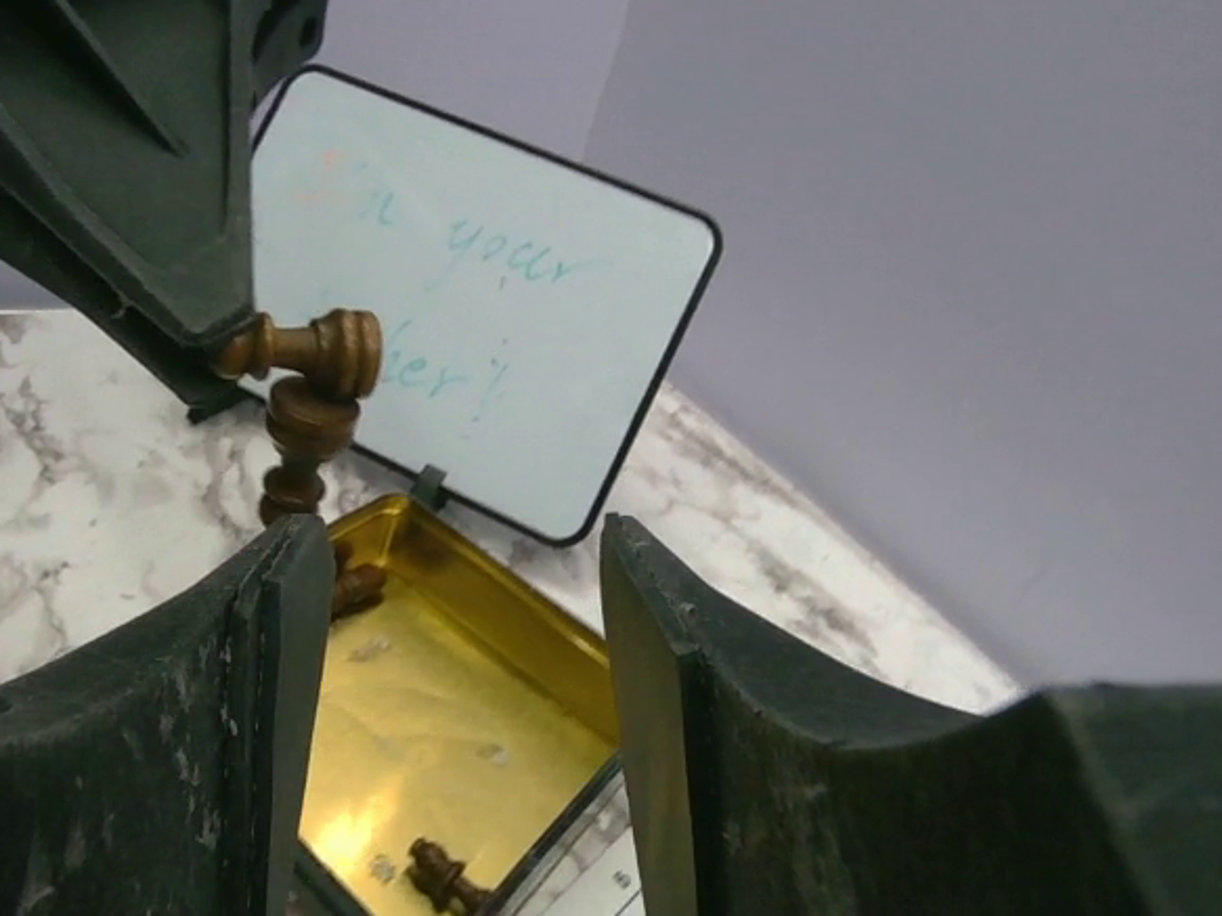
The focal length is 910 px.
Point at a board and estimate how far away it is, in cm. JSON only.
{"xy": [529, 267], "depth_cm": 53.6}
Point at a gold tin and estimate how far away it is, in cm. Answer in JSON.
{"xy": [466, 726], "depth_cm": 41.6}
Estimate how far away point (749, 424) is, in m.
0.723
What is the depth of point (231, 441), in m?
0.552
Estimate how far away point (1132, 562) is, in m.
0.505
